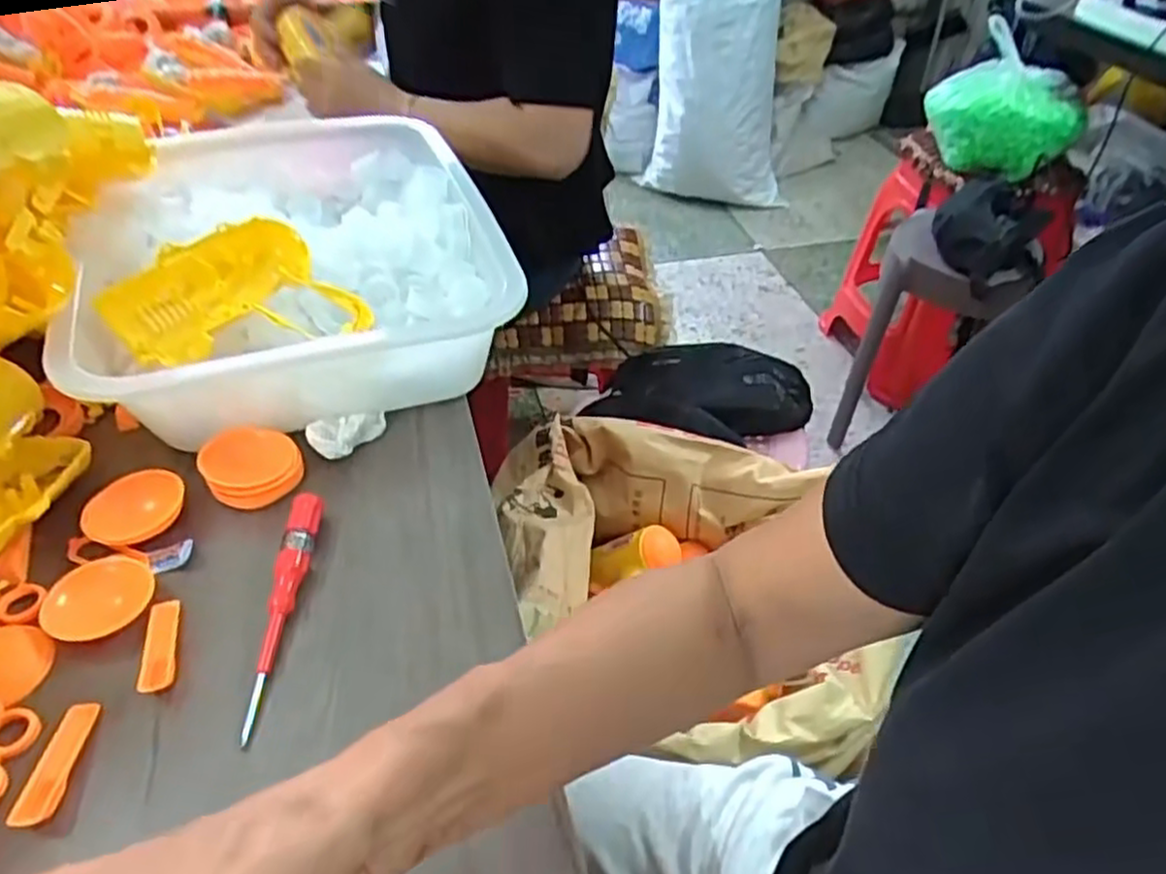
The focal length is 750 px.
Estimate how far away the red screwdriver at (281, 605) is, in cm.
42.6
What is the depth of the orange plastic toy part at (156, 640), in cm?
41.1
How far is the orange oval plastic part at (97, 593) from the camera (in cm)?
42.1
